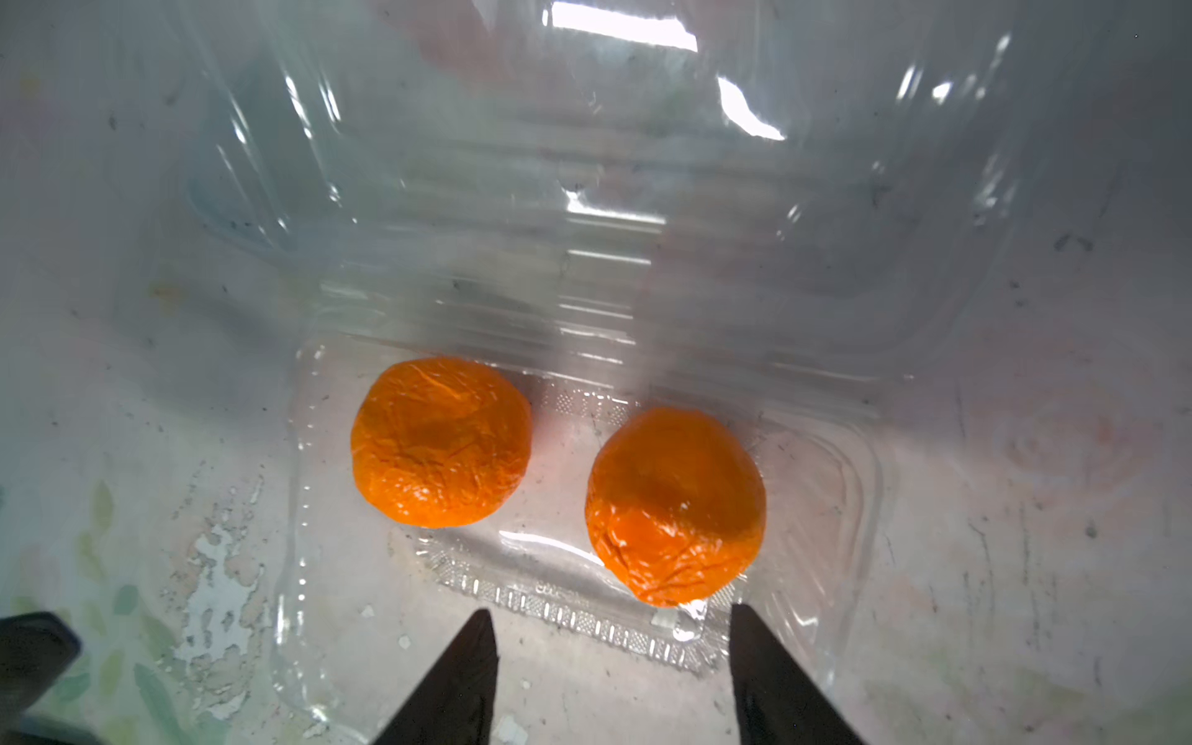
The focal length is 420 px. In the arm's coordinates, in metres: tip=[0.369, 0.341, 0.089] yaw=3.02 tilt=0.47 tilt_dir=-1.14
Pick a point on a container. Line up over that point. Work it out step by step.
Container: pixel (693, 203)
Where the gripper would land: (626, 566)
Gap right in the image ≈ 0.015 m
Gap up in the image ≈ 0.109 m
Image right, in the arm's axes = (cos(yaw), sin(yaw)) = (cos(3.02), sin(3.02)) = (-0.993, 0.121)
Image up, in the arm's axes = (-sin(yaw), cos(yaw)) = (-0.121, -0.993)
Move = gap right × image right + gap up × image up = 0.015 × (-0.993, 0.121) + 0.109 × (-0.121, -0.993) = (-0.028, -0.106) m
New position = tip + move = (0.369, 0.341) + (-0.028, -0.106) = (0.341, 0.235) m
Length of the move = √((-0.028)² + (-0.106)²) = 0.110 m
Lined up to begin with (within 0.02 m)? 0.110 ≥ 0.02, so no
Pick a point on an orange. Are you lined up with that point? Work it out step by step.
Orange: pixel (441, 430)
Where the gripper would land: (626, 566)
Gap right in the image ≈ -0.062 m
Gap up in the image ≈ 0.033 m
Image right, in the arm's axes = (cos(yaw), sin(yaw)) = (cos(3.02), sin(3.02)) = (-0.993, 0.121)
Image up, in the arm's axes = (-sin(yaw), cos(yaw)) = (-0.121, -0.993)
Move = gap right × image right + gap up × image up = -0.062 × (-0.993, 0.121) + 0.033 × (-0.121, -0.993) = (0.058, -0.040) m
New position = tip + move = (0.369, 0.341) + (0.058, -0.040) = (0.427, 0.301) m
Length of the move = √(0.058² + (-0.040)²) = 0.070 m
Lined up (within 0.02 m)? 0.070 ≥ 0.02, so no
